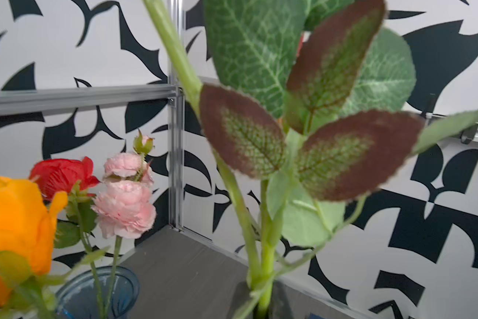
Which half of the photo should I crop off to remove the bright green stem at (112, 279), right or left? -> Left.
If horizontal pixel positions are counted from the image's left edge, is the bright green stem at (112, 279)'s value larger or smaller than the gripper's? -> Smaller.
